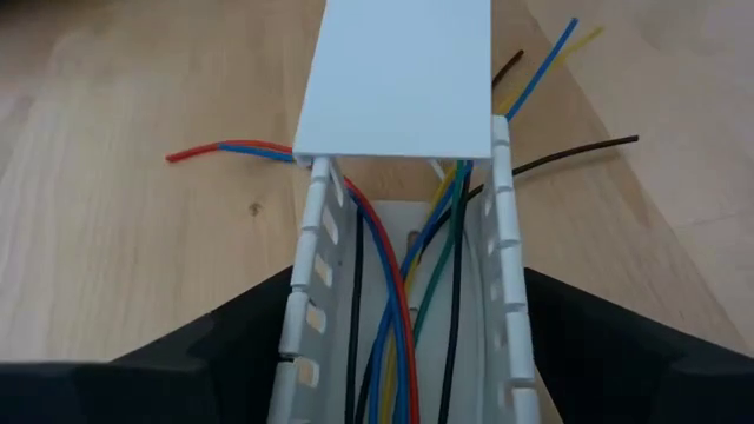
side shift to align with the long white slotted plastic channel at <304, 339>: 27 millimeters to the left
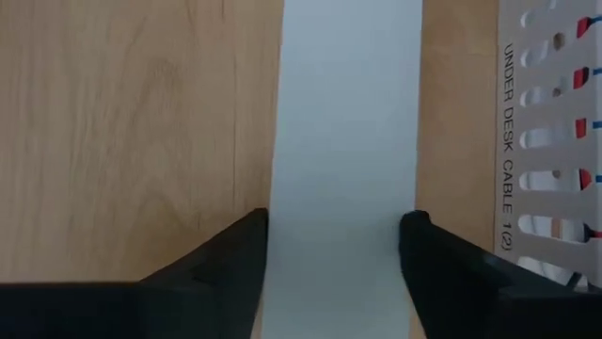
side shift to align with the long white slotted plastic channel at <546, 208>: 68 millimeters to the right
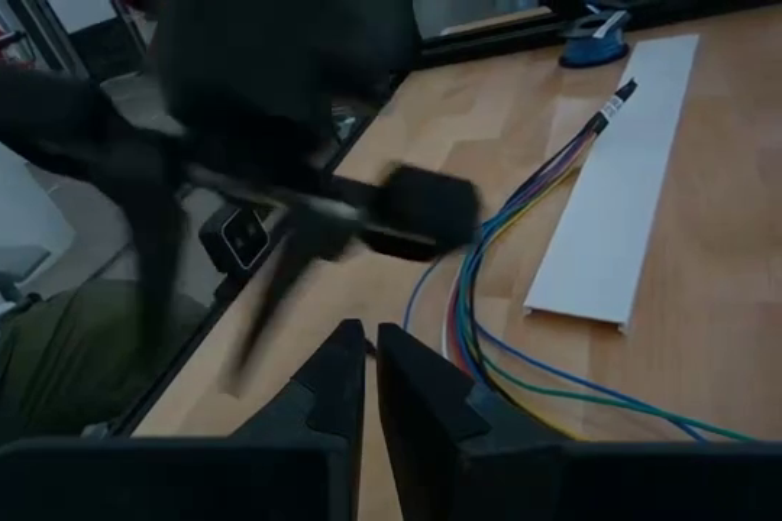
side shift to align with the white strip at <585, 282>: 137 millimeters to the right
